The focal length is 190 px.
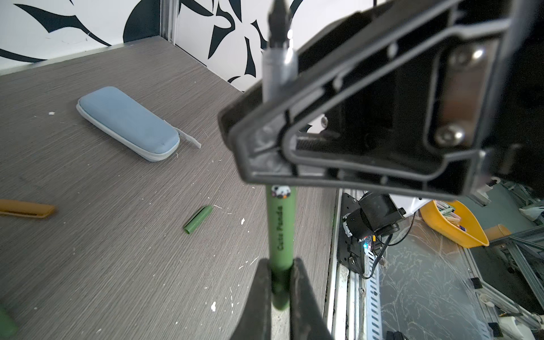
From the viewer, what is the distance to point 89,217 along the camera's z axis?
0.280m

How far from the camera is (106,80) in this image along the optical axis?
16.89 inches

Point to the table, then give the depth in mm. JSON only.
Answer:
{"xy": [102, 265], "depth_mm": 258}

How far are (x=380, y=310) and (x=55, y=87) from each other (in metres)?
0.778

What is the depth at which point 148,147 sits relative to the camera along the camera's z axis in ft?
1.134

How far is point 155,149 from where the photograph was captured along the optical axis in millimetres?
349

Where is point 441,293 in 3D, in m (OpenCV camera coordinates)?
(0.443, 0.335, 0.517)

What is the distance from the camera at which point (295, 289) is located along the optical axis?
0.074 metres

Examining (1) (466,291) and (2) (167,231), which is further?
(1) (466,291)

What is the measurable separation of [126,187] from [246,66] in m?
0.503

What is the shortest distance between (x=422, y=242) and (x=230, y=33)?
88.2 centimetres

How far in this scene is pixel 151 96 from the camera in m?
0.460

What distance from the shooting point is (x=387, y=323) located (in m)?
0.397

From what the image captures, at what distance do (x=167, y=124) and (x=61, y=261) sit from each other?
244 millimetres

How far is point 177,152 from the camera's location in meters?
0.404

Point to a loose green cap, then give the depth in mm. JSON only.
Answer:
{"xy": [198, 219], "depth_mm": 338}

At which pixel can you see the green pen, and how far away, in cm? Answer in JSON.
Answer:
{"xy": [281, 229], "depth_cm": 7.6}

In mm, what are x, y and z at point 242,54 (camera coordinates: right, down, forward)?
(-123, -337, 635)

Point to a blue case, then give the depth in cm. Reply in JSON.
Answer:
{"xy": [126, 122], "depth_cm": 34.9}

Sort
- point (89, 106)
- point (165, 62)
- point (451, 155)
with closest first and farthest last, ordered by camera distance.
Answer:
point (451, 155) → point (89, 106) → point (165, 62)

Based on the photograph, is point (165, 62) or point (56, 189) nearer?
point (56, 189)
